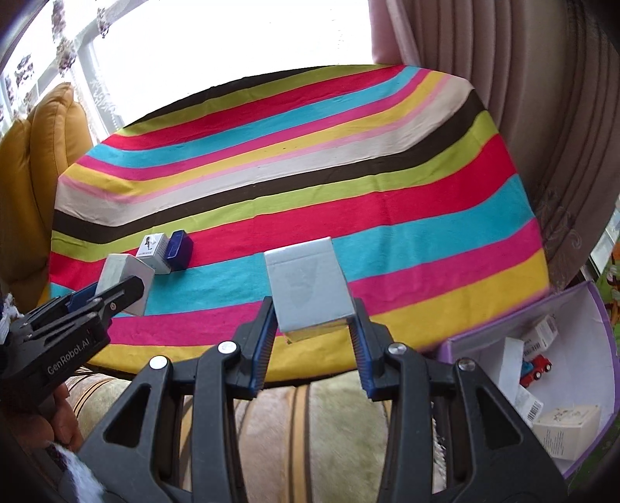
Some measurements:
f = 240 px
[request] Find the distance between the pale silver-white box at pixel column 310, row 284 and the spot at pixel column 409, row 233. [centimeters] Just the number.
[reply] 21.2
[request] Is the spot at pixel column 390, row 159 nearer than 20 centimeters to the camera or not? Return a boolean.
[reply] false
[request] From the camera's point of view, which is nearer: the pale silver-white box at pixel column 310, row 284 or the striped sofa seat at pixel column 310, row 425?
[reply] pale silver-white box
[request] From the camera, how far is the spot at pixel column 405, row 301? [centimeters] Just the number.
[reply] 21.8
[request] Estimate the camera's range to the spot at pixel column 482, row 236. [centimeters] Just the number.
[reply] 25.2
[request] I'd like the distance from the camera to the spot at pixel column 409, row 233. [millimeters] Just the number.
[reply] 272
